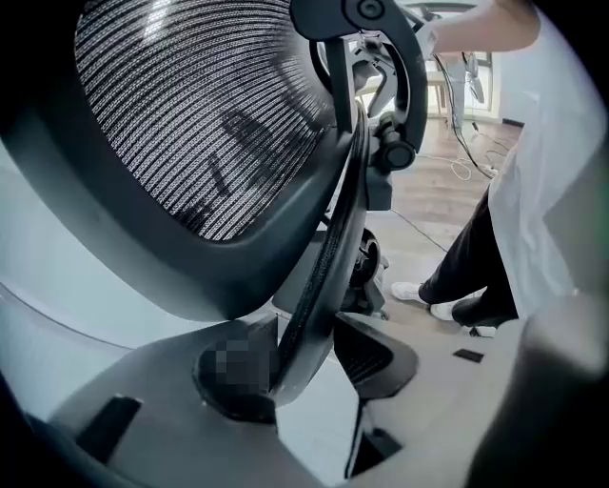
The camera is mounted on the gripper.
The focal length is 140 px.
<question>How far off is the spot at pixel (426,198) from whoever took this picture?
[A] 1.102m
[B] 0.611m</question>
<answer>A</answer>
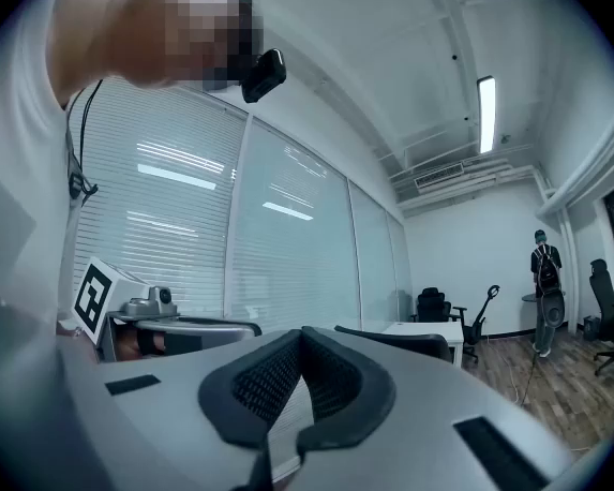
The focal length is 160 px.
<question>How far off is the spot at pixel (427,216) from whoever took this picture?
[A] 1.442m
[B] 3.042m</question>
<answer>B</answer>
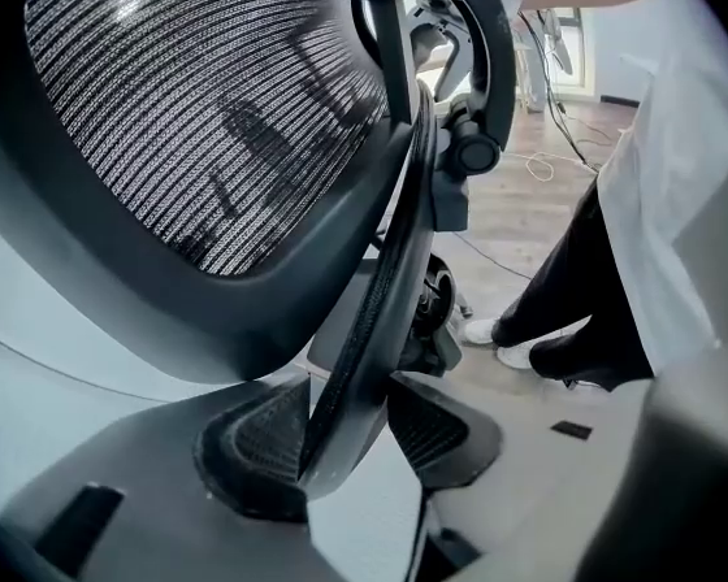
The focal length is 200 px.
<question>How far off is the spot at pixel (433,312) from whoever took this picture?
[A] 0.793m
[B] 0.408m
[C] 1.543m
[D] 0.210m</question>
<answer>B</answer>
